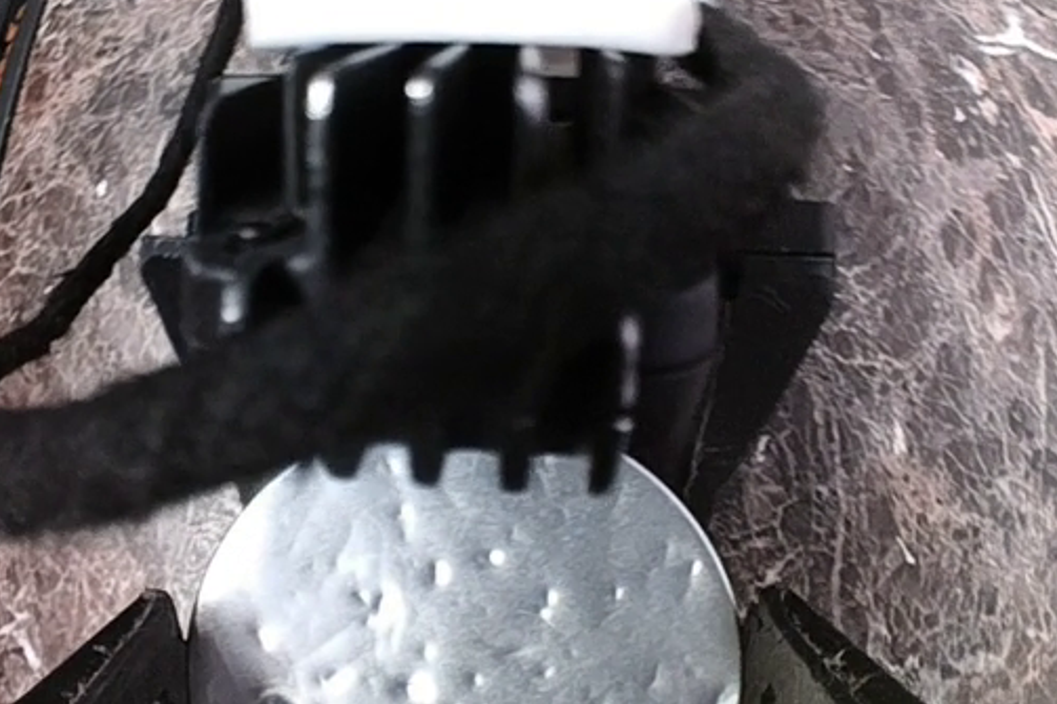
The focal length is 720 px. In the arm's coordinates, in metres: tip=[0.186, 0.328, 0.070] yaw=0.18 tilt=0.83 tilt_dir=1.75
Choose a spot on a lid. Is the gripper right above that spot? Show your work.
Lid: pixel (465, 637)
Where the gripper would land: (464, 638)
Offset right in the picture ≈ 0.000 m
Offset up in the picture ≈ 0.000 m
Picture right, in the arm's axes = (cos(yaw), sin(yaw)) = (cos(0.18), sin(0.18)) = (0.984, 0.179)
Picture up, in the arm's axes = (-sin(yaw), cos(yaw)) = (-0.179, 0.984)
Move = offset right × picture right + offset up × picture up = 0.000 × (0.984, 0.179) + 0.000 × (-0.179, 0.984) = (0.000, 0.000) m
Goal = tip + move = (0.186, 0.328) + (0.000, 0.000) = (0.186, 0.328) m
Distance to move = √(0.000² + 0.000²) = 0.000 m
Lined up (within 0.02 m)? 0.000 < 0.02, so yes
